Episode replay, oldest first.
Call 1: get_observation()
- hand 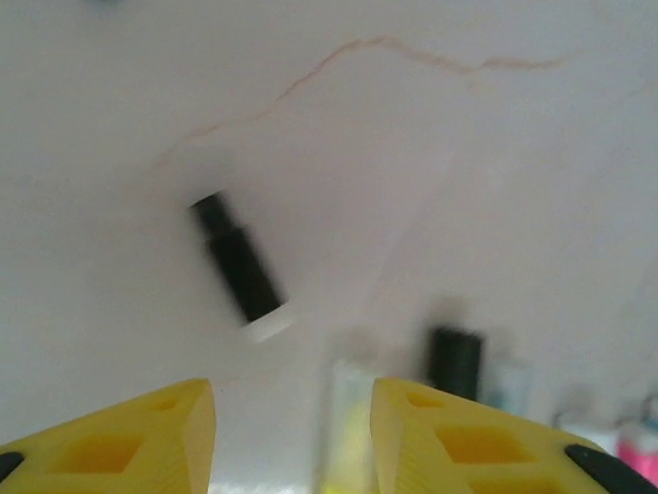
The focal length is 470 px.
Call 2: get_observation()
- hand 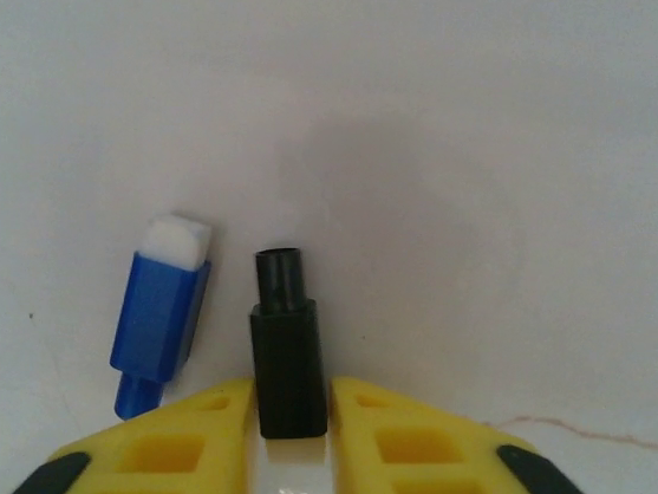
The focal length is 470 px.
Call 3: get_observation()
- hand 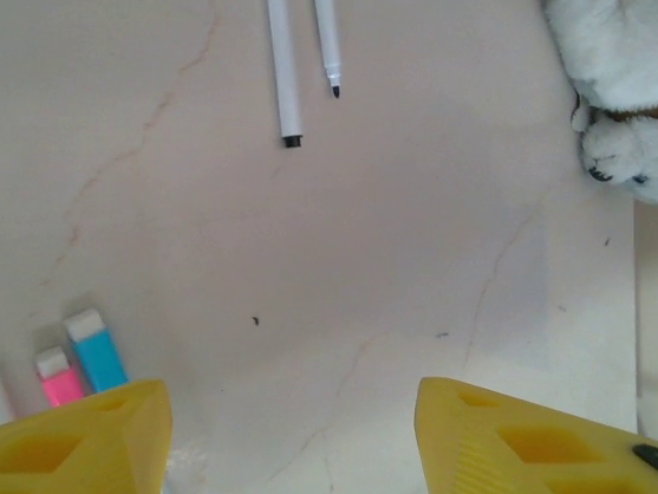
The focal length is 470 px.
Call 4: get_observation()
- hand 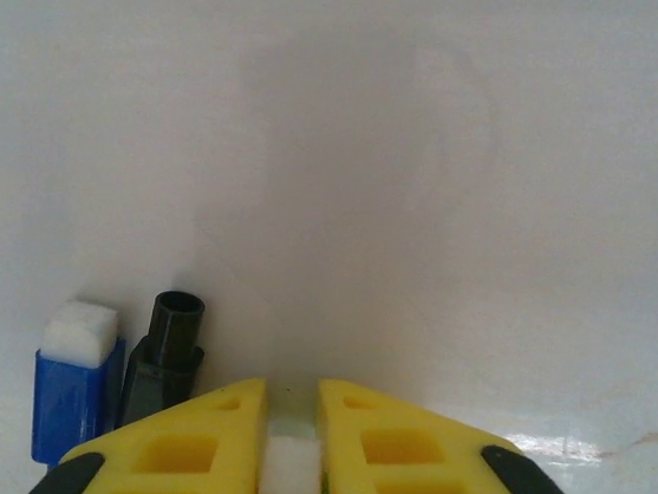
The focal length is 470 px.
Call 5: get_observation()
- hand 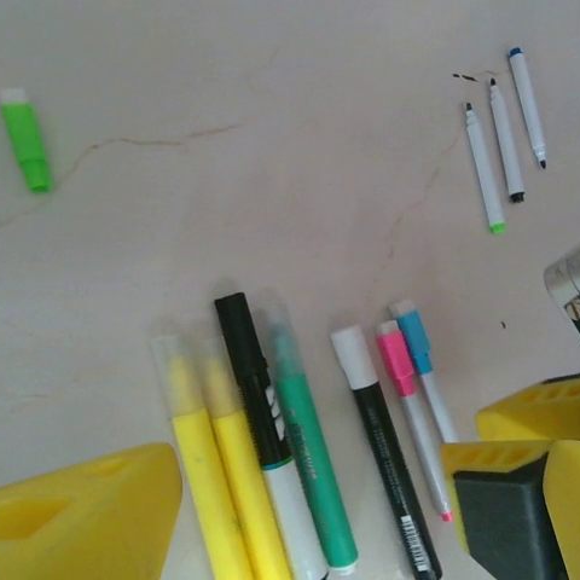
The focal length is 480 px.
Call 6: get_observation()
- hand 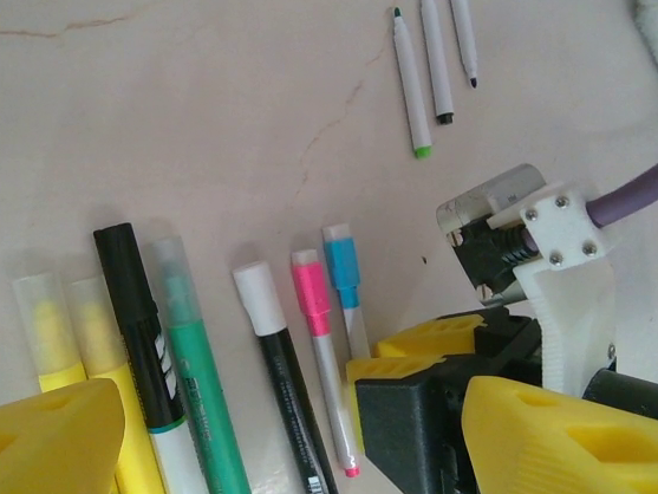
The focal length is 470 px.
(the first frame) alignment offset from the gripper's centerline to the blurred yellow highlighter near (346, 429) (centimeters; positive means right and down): [1.6, 4.0]
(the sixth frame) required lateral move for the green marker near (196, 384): left
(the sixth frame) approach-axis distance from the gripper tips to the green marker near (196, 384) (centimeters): 7.3
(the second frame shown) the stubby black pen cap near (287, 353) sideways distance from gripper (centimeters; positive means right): -0.1
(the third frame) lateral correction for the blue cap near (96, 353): left
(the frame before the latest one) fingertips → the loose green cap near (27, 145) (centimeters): 19.6
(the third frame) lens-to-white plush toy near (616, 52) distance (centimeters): 35.4
